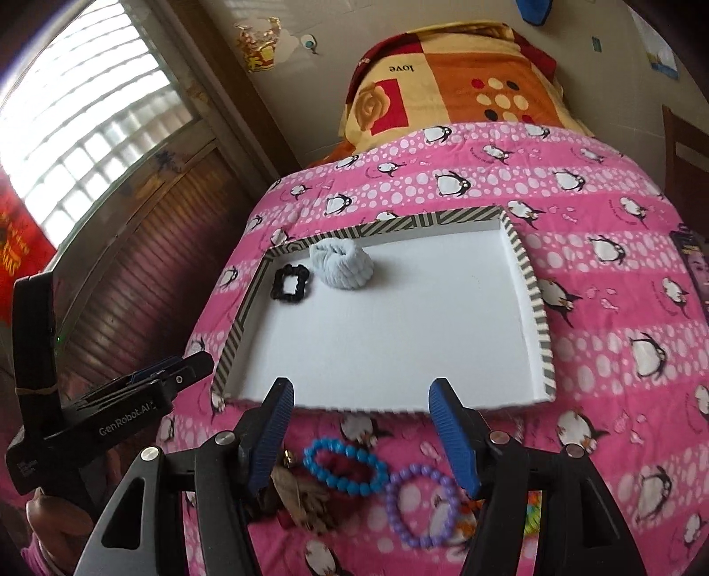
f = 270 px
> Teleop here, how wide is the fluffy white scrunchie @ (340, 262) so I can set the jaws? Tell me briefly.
roughly 7.6 centimetres
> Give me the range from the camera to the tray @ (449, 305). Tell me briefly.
Roughly 26.3 centimetres from the viewpoint.
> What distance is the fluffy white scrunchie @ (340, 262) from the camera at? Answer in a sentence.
It's about 28.8 centimetres away.
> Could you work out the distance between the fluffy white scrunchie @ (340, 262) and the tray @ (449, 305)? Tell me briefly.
About 12.1 centimetres, straight-line.
